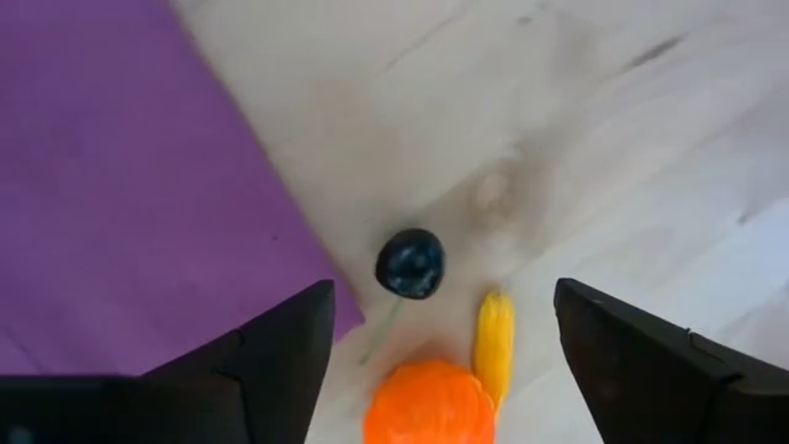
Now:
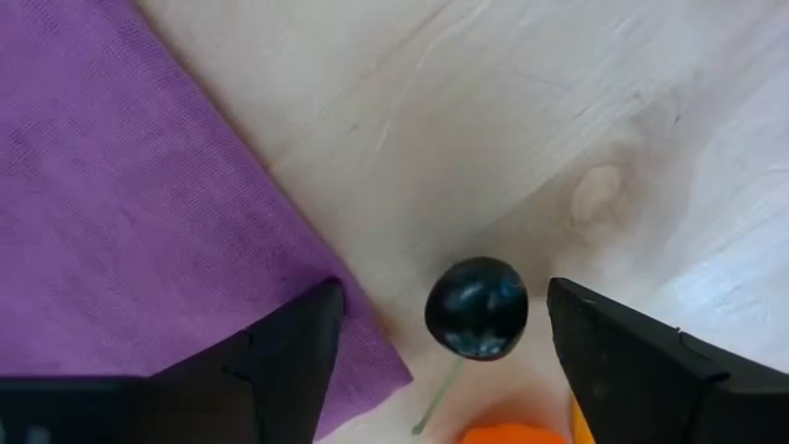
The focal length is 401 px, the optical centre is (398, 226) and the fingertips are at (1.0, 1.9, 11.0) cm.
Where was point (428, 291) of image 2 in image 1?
[378, 252]
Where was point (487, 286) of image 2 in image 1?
[418, 249]
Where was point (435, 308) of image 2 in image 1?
[383, 264]
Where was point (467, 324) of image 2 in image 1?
[405, 275]
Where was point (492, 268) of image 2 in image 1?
[422, 236]
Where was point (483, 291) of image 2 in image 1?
[415, 252]
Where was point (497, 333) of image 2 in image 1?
[425, 280]
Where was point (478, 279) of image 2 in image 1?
[413, 244]
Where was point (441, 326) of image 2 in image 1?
[387, 276]
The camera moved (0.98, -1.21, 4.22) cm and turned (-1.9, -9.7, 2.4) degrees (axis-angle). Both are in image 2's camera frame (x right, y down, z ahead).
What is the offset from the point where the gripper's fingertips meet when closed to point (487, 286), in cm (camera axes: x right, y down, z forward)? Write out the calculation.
Match in image 1: (418, 249)
Lens distortion: small
Without the rotation = (418, 249) rotated by (1.9, 9.7, -2.4) degrees = (488, 234)
Disparity in y = 234 − 286 = -52 px
Pixels from centre = 234 − 226 = 8 px
Depth = (focal length × move down − pixels from centre × move ahead) ÷ disparity = (401 × (-1.21) − 8 × 4.22) ÷ (-52) = (-485.21 − 33.76) ÷ (-52) = -518.97 ÷ (-52) = 10.0 cm
Right of the camera = (x − centre x) × depth ÷ focal length = (487 − 398) × 10.0 ÷ 401 = 2.2 cm
Down from the camera = (y − centre y) × depth ÷ focal length = (286 − 226) × 10.0 ÷ 401 = 1.5 cm
Offset = (right, down, depth) − fingertips = (2.2, 1.5, 10.0) − (1.0, 1.9, 11.0) = (1.2, -0.4, -1.0) cm
If I closed now, would that point be between the fingertips? yes
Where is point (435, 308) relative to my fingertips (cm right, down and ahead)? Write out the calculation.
Match in image 1: (383, 264)
Lens distortion: small
Without the rotation = (383, 264) rotated by (1.9, 9.7, -2.4) degrees = (452, 250)
Disparity in y = 250 − 308 = -58 px
Pixels from centre = 250 − 226 = 24 px
Depth = (focal length × move down − pixels from centre × move ahead) ÷ disparity = (401 × (-1.21) − 24 × 4.22) ÷ (-58) = (-485.21 − 101.28) ÷ (-58) = -586.49 ÷ (-58) = 10.1 cm
Right of the camera = (x − centre x) × depth ÷ focal length = (435 − 398) × 10.1 ÷ 401 = 0.9 cm
Down from the camera = (y − centre y) × depth ÷ focal length = (308 − 226) × 10.1 ÷ 401 = 2.1 cm
Offset = (right, down, depth) − fingertips = (0.9, 2.1, 10.1) − (1.0, 1.9, 11.0) = (-0.1, 0.2, -0.9) cm
If I closed now, would that point be between the fingertips? yes
